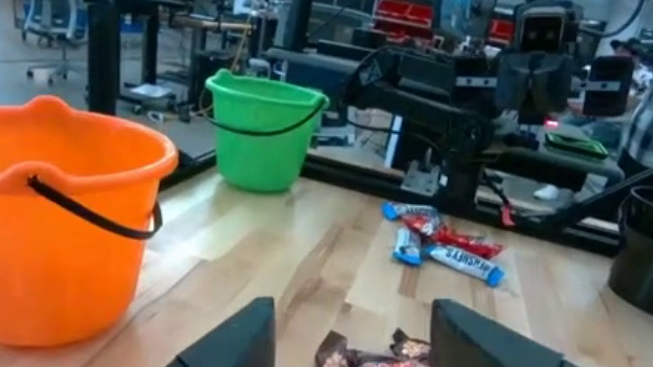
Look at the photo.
Query: To back away from the orange basket at (33, 178), should the gripper move toward the left or right side of the image?
Result: right
Query: In a top-bottom mirrored copy of this photo, which side shows the orange basket at (33, 178), right or left?
Result: left
